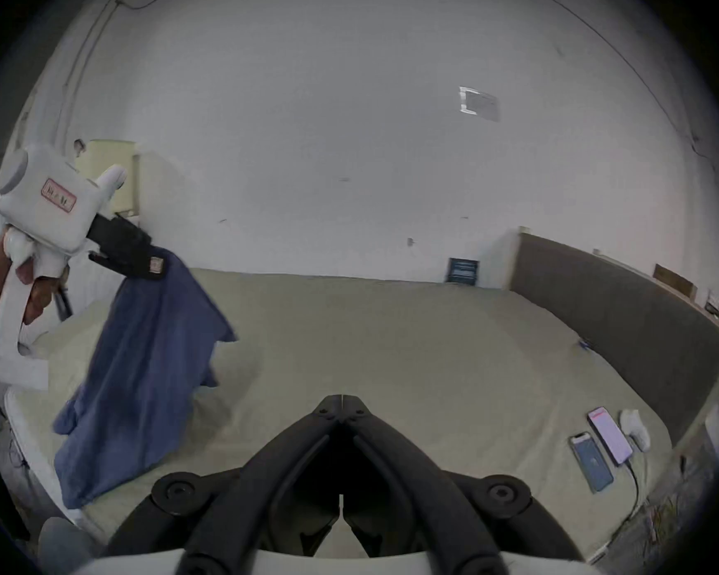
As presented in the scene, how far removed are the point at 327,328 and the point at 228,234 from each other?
815 millimetres

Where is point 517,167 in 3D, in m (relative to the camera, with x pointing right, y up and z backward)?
(0.875, 0.658, -0.994)

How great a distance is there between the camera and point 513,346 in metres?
0.57

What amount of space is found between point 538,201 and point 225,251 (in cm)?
177.5

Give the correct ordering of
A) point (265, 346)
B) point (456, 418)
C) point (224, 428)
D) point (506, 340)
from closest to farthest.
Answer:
point (224, 428) < point (456, 418) < point (265, 346) < point (506, 340)

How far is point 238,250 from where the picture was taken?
3.588 feet

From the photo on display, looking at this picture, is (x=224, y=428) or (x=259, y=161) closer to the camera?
(x=224, y=428)

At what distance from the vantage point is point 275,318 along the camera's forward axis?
680mm

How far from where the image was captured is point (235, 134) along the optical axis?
0.89 metres

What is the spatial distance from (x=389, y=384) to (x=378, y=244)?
78.7 cm

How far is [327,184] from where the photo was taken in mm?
1015

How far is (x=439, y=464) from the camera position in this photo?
276 mm

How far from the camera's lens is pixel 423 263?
3.812 ft

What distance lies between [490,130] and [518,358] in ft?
3.67

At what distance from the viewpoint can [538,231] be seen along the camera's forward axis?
1.12 meters

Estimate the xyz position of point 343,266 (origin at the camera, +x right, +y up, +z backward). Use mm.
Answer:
(-78, 105, -1150)

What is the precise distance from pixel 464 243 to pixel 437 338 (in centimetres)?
71.2

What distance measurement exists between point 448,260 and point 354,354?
0.84m

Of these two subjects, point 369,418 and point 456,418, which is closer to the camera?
point 369,418

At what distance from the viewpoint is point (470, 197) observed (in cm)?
105.3

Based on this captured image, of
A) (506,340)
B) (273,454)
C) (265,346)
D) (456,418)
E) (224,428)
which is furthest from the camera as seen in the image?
(506,340)

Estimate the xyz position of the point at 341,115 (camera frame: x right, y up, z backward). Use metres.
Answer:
(-0.073, 0.803, -0.902)

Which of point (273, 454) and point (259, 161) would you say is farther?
point (259, 161)
